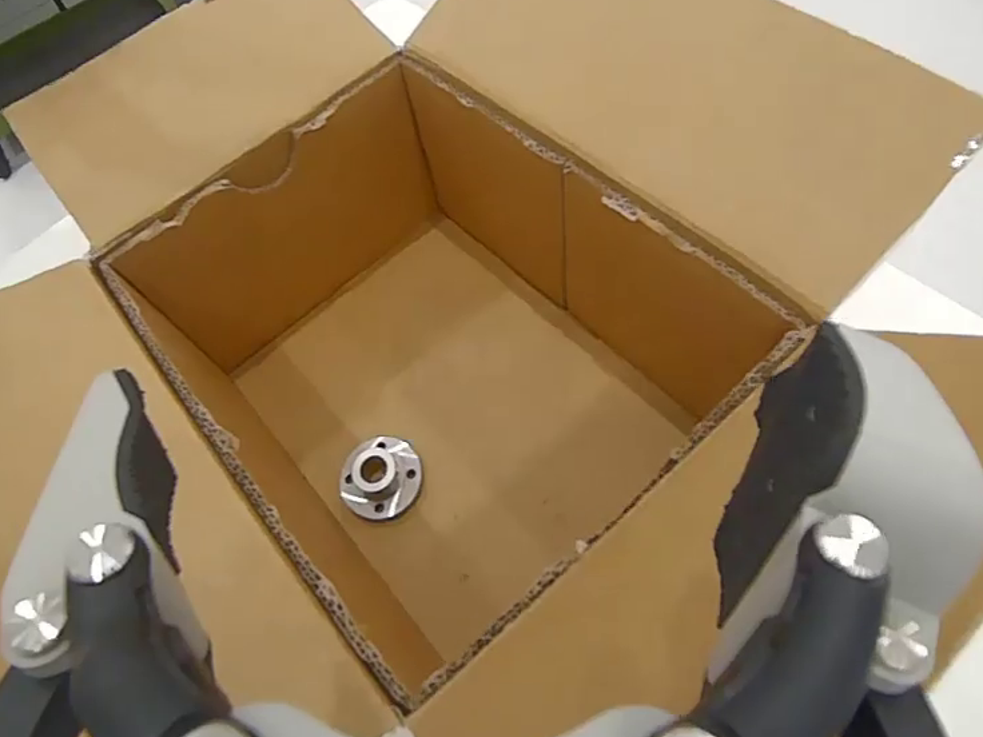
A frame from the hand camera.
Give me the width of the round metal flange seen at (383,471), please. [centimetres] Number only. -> 5.5
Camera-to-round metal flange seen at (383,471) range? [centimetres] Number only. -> 43.0
